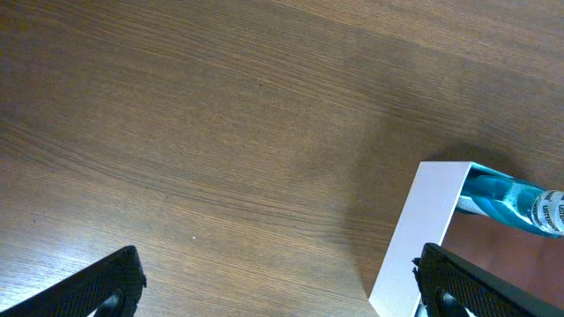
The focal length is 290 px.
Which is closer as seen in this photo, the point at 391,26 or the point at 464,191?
the point at 464,191

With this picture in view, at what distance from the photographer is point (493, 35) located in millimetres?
376

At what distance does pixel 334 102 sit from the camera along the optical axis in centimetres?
36.4

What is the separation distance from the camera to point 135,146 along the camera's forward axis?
352 millimetres

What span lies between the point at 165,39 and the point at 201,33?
46mm

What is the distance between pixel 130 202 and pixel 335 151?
262mm

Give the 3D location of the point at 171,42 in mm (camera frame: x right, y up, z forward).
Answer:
(-140, 146, 358)

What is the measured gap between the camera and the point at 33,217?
34.6cm

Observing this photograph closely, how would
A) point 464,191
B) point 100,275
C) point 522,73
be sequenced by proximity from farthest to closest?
point 522,73 > point 464,191 > point 100,275

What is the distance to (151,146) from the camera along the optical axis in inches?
13.90

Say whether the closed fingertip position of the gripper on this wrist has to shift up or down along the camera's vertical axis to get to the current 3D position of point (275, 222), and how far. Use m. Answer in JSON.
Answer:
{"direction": "down", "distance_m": 0.046}

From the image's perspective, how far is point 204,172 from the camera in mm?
355

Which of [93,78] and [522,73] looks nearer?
[93,78]

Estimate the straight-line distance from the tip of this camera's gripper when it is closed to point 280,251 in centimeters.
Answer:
27.5

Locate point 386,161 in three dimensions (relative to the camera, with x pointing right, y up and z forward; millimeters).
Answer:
(132, -4, 365)

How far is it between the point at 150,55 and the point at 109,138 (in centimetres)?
11.6

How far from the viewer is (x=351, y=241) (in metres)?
0.361

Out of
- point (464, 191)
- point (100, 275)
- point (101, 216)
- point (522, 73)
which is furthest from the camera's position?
point (522, 73)

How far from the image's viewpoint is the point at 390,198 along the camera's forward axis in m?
0.364

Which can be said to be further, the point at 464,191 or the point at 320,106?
the point at 320,106

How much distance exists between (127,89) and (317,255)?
0.316m

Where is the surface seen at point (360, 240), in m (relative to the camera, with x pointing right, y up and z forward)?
(0.099, -0.104, 0.362)

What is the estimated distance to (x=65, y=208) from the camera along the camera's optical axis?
1.139 feet

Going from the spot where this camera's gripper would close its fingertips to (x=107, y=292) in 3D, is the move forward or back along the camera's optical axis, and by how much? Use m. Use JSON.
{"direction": "back", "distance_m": 0.018}

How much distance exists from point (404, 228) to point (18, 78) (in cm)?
50.6

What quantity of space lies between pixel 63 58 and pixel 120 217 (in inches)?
8.28

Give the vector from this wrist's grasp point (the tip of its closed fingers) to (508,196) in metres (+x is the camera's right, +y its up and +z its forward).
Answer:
(0.184, 0.003, 0.135)
